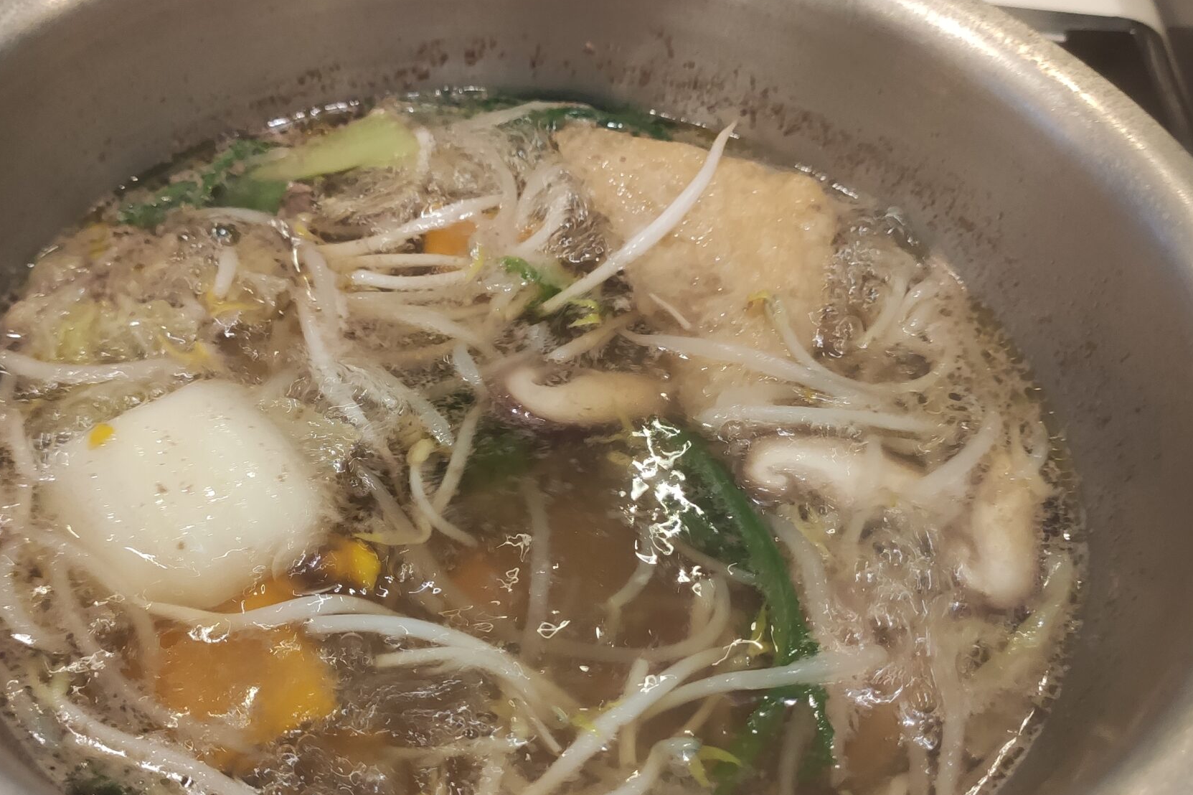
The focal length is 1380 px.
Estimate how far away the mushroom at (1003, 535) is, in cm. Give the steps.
Endpoints: (1020, 446), (989, 603)
Physical span ≈ 2.6 cm
Apparent span = √((1020 - 989)² + (603 - 446)²) = 160 px
Distance = focal length · physical span / apparent span = 1380 · 2.6 / 160 = 22.4 cm
